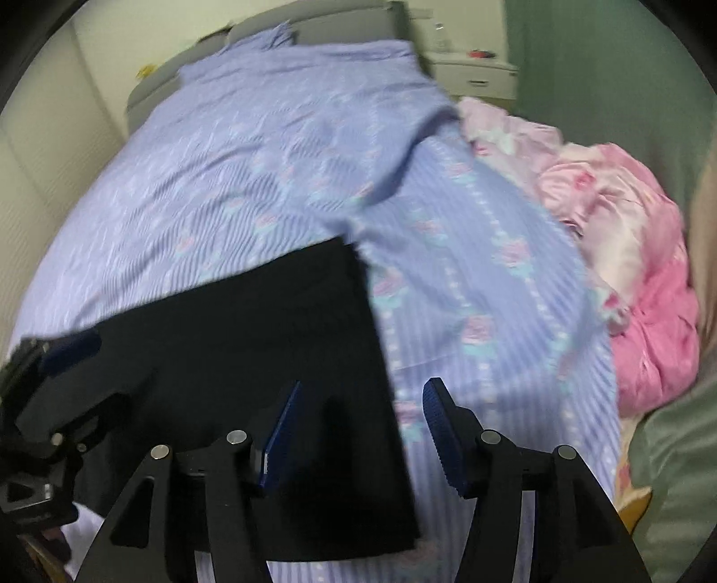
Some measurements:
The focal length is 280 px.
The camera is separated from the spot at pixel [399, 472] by 11.8 cm.
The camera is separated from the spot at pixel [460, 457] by 6.8 cm.
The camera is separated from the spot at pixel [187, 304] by 19.2 cm.
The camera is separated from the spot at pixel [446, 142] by 23.2 cm.
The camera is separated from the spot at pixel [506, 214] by 17.9 cm.
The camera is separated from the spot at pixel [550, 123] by 74.8 cm.
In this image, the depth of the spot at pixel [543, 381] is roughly 12.1 cm.
